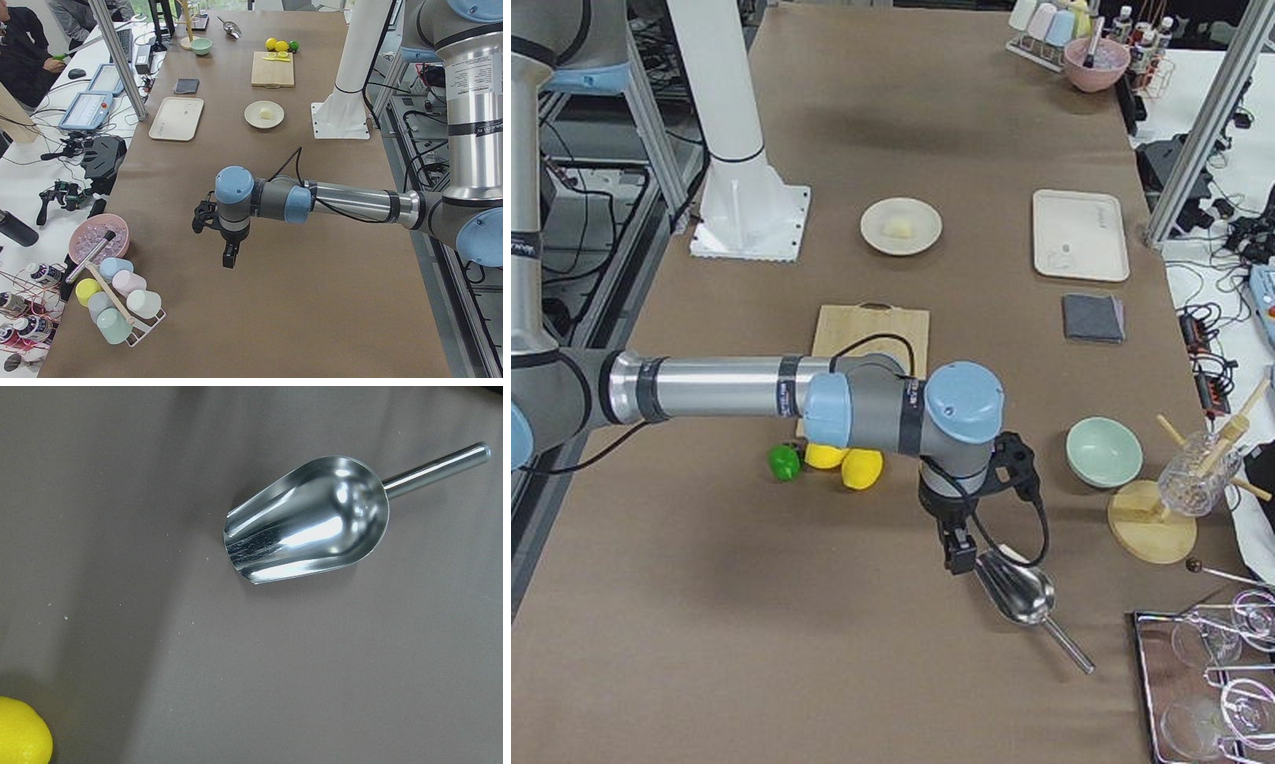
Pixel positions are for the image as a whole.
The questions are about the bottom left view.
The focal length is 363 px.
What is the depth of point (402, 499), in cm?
35.6
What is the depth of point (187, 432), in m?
0.341
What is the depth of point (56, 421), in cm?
33.3
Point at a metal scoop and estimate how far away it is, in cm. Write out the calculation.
Location: (306, 536)
Opposite edges: (342, 457), (374, 548)
Apparent size = sqrt((374 - 342)^2 + (548 - 457)^2) = 96 px
Actual size ≈ 8.3 cm
Distance = focal length * actual size / apparent size = 363 * 8.3 / 96 = 31.4 cm
